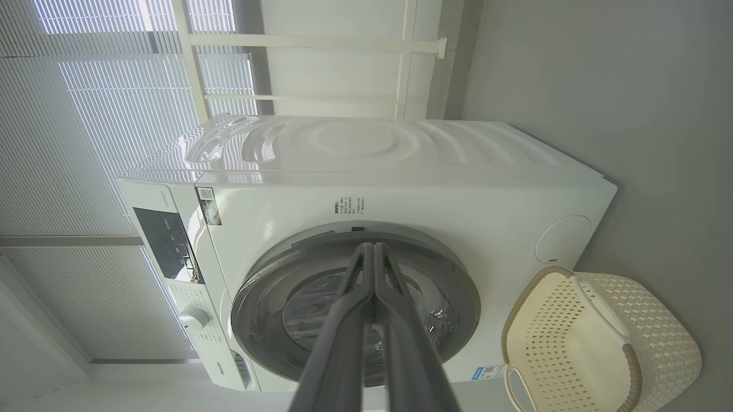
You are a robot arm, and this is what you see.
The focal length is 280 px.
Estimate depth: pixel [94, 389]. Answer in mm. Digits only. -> 1696
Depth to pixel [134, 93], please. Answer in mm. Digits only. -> 1091
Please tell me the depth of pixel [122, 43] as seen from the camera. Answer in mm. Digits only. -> 1005
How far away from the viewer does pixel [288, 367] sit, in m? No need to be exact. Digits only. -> 0.59
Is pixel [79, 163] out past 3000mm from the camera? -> No
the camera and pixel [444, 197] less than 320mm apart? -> No
